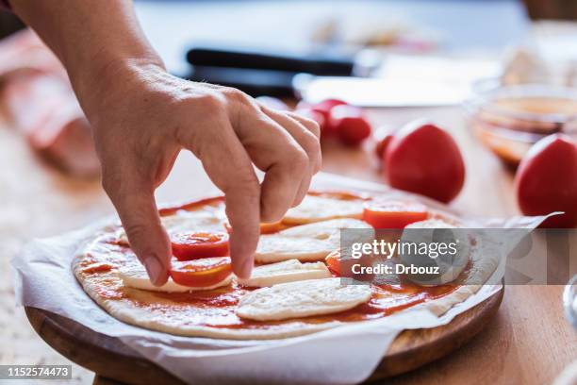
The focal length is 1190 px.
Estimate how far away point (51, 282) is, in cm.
73.4
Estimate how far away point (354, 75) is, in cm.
121.5
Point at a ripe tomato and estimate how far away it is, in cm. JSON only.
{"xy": [425, 161], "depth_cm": 89.9}
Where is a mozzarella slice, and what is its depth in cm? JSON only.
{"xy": [302, 299], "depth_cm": 68.3}
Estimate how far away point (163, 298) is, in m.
0.705
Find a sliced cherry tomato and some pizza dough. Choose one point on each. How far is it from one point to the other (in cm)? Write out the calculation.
Sliced cherry tomato: at (393, 213), depth ≈ 79.1 cm
Pizza dough: at (264, 301), depth ≈ 68.9 cm
Offset across the image ≈ 9.7 cm
Depth offset = 79.1 − 68.9 = 10.2 cm
Distance = √(offset across the image² + depth offset²) = √(9.7² + 10.2²) = 14.1 cm
